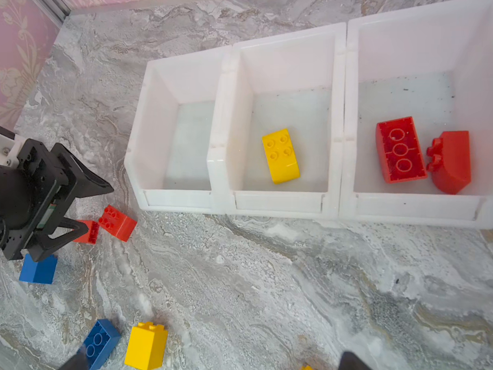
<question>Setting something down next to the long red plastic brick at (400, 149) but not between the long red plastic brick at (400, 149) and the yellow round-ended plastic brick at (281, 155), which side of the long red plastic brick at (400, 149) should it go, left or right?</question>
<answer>right</answer>
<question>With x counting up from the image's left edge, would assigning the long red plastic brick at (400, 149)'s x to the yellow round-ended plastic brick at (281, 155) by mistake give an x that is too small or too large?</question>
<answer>too large</answer>
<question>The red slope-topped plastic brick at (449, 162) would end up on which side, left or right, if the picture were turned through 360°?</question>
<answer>right</answer>
